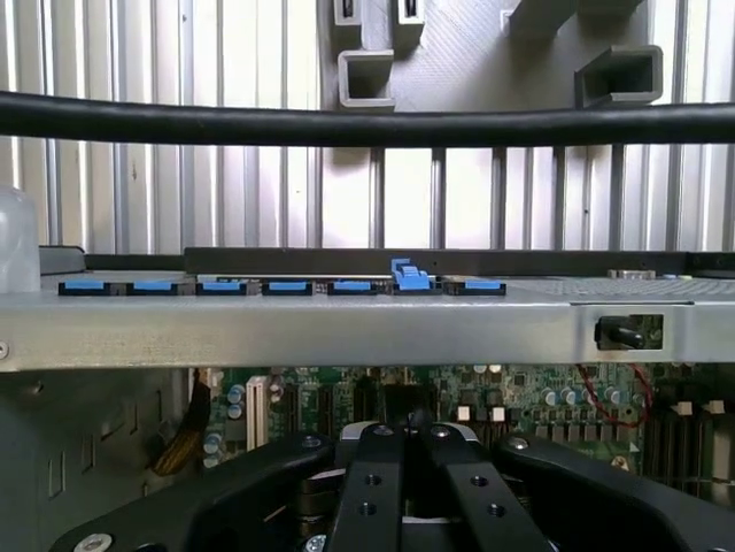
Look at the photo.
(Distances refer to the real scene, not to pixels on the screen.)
distance from the spot at pixel (515, 223) to the spot at pixel (217, 418) is roughly 222 millimeters
The depth at the spot at pixel (341, 213) is 286 millimeters.
In this photo, of the spot at pixel (675, 347) and the spot at pixel (485, 163), the one closer to the camera is the spot at pixel (675, 347).
The z-distance from the camera to the spot at pixel (515, 223) is 293 millimeters.
From the lens, the spot at pixel (217, 418) is about 270 millimeters away.
Measured from the camera, the spot at pixel (89, 89) is 274 millimeters away.
